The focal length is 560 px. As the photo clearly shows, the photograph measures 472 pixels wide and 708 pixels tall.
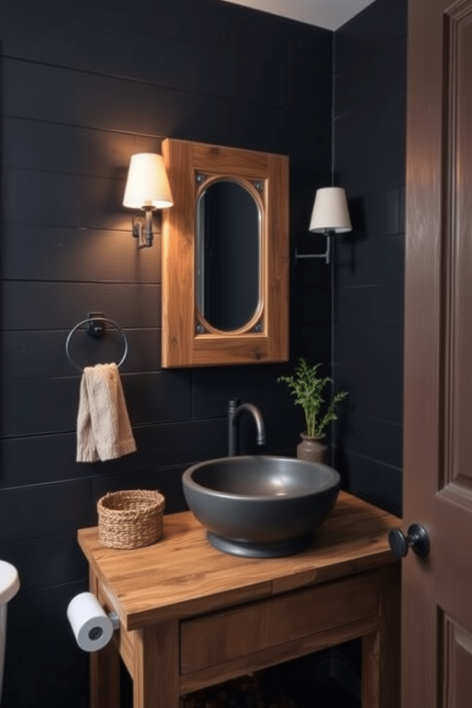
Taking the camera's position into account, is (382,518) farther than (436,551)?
Yes

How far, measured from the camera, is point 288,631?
1.33m

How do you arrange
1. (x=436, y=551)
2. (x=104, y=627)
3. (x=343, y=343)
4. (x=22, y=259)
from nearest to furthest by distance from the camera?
1. (x=436, y=551)
2. (x=104, y=627)
3. (x=22, y=259)
4. (x=343, y=343)

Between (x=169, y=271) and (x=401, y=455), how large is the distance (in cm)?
90

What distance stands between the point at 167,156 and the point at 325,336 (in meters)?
0.82

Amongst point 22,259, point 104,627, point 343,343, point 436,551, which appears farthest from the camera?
point 343,343

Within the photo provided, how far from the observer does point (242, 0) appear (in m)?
1.78

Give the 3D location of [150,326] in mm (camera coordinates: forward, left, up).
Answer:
(1704, 259, 83)

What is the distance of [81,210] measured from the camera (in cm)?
159

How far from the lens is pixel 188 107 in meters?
1.73

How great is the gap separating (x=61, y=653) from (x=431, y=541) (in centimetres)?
113

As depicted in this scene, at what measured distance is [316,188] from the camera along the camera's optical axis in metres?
1.97

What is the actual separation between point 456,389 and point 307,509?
1.58 feet

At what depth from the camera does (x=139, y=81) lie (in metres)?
1.66

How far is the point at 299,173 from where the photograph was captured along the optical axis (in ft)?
6.34

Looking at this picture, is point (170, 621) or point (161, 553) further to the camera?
point (161, 553)

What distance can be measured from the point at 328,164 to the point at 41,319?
1.13m

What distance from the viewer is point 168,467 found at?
1.75m

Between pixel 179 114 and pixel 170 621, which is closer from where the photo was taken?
pixel 170 621

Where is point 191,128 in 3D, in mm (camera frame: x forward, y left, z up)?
(1738, 138, 697)

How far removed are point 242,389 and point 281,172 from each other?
2.38 feet

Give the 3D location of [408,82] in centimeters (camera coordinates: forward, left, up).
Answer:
(108, -33, 52)

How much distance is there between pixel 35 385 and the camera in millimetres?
1551
